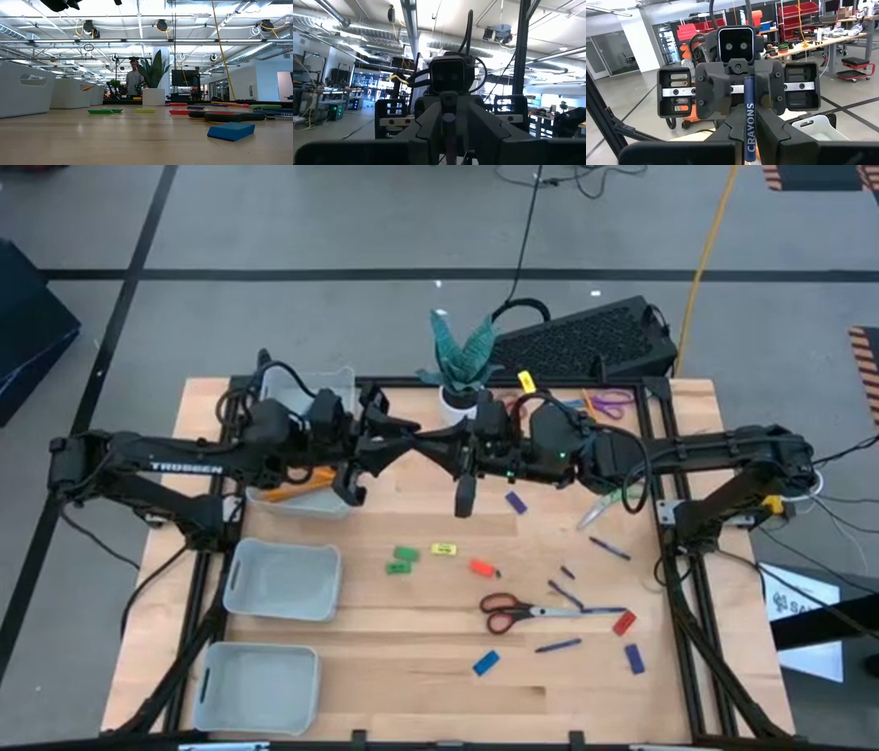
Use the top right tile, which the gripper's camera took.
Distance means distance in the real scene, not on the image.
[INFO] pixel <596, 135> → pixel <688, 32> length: 2.3 metres
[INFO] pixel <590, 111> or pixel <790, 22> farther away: Pixel <790, 22>
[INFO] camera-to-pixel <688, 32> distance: 2.4 metres
